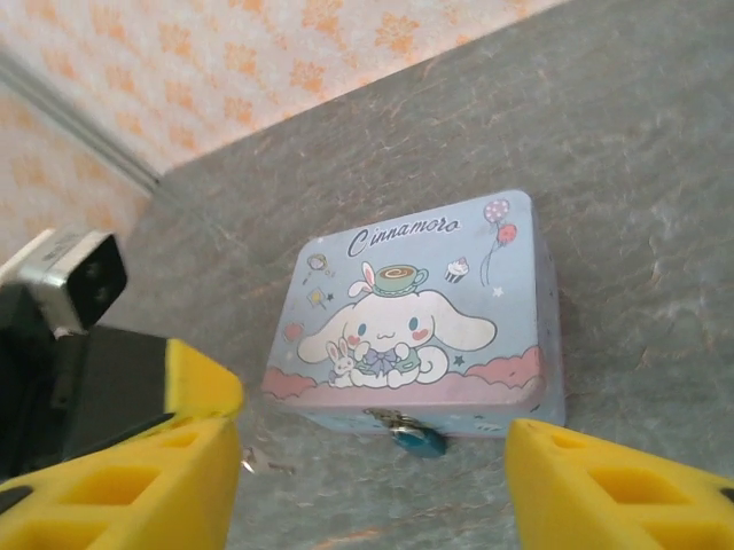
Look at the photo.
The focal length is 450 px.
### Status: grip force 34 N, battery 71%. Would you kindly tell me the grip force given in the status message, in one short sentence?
The grip force is 34 N.

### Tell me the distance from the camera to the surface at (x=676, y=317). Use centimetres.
Roughly 25.3 cm

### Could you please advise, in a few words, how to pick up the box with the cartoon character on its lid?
Grip its sides gently, keeping it level.

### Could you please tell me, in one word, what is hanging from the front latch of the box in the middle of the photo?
Padlock

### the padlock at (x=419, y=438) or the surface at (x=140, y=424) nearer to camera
The surface at (x=140, y=424)

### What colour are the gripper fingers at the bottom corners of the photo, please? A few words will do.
They are bright yellow.

